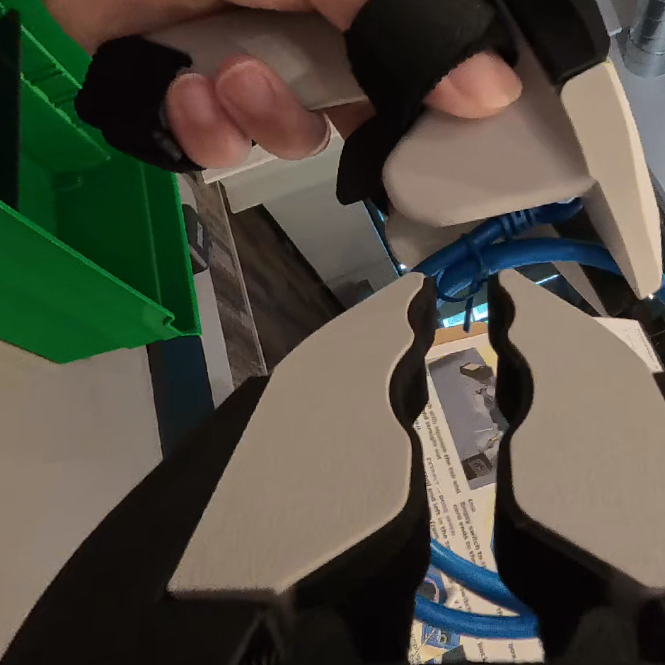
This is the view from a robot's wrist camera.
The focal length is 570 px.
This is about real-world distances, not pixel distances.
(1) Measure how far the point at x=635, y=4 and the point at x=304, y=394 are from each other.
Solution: 4.091 m
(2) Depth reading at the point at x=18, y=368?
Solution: 0.448 m
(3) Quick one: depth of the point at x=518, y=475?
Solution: 0.074 m
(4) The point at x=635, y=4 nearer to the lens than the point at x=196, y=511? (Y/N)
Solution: N
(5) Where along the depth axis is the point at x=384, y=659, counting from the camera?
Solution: 0.286 m
